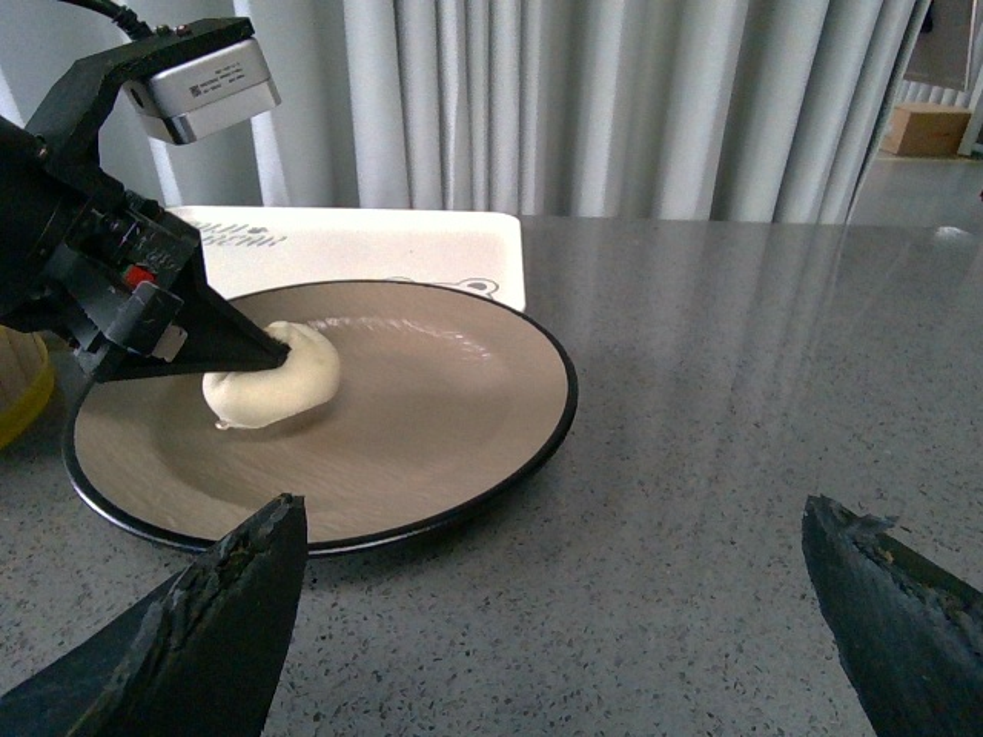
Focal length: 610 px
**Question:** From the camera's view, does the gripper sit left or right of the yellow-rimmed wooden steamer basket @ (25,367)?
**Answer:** right

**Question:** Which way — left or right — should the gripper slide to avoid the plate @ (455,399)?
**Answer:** right

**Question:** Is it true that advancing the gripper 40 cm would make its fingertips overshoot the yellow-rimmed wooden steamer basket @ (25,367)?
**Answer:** yes

